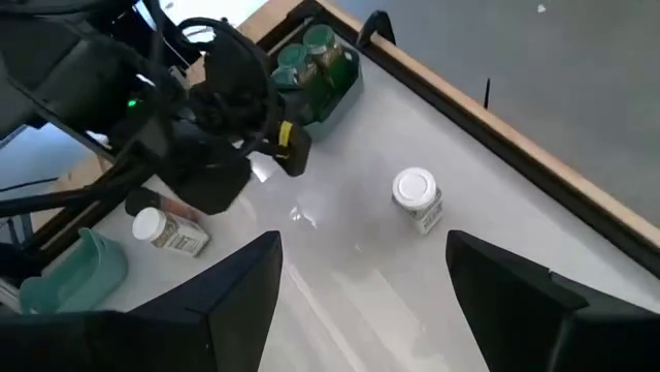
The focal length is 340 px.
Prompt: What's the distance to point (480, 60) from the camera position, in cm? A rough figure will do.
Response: 154 cm

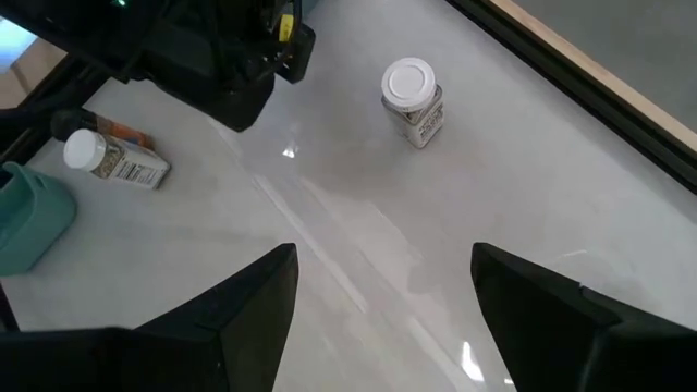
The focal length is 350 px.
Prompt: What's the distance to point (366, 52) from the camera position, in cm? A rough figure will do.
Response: 43 cm

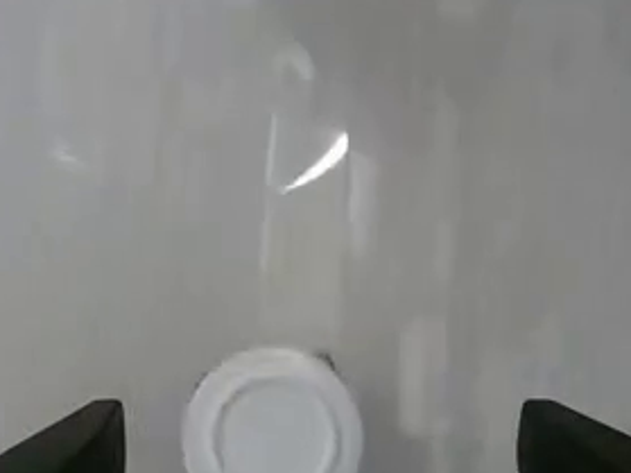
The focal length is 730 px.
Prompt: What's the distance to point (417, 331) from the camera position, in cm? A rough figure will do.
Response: 29 cm

